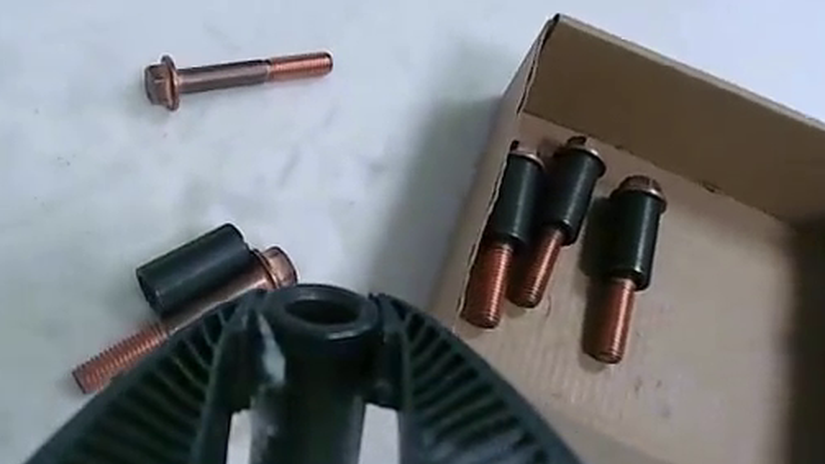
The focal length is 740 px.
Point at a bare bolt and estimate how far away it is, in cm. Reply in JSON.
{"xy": [240, 74], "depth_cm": 28.2}
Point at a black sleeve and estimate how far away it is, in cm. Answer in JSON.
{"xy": [305, 435], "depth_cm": 12.1}
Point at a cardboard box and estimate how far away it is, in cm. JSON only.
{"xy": [696, 115], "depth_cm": 28.0}
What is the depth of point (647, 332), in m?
0.267
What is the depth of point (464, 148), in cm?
29.6
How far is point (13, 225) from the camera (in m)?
0.246
